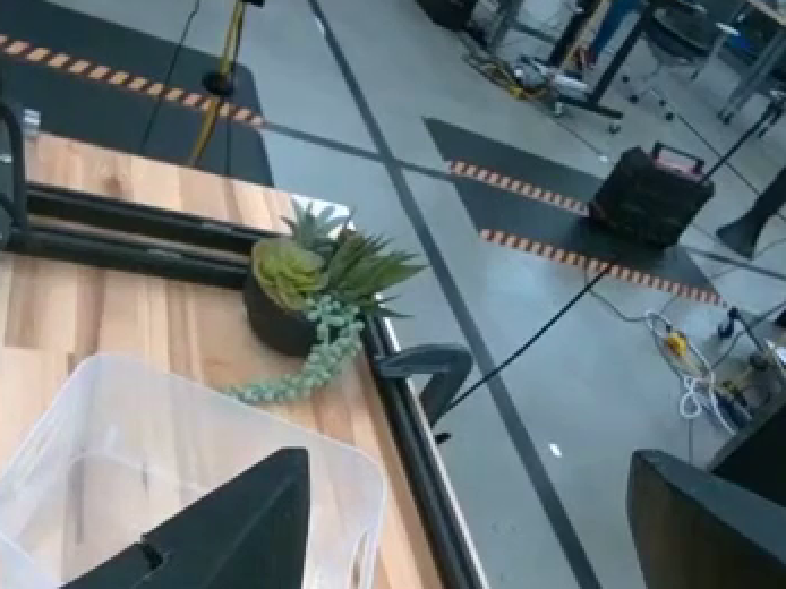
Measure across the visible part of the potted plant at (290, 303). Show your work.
Physical span ≈ 10.2 cm
Edges: (250, 277), (356, 347)
Apparent span = √((356 − 250)² + (347 − 277)²) = 127 px
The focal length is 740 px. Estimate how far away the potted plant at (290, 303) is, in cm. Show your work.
Depth = focal length × physical span / apparent span = 740 × 10.2 / 127 = 59.4 cm
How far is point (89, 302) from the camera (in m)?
0.575
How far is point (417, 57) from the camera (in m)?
4.171
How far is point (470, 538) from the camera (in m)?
0.553
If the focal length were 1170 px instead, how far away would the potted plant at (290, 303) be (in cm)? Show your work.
Depth = focal length × physical span / apparent span = 1170 × 10.2 / 127 = 94.0 cm
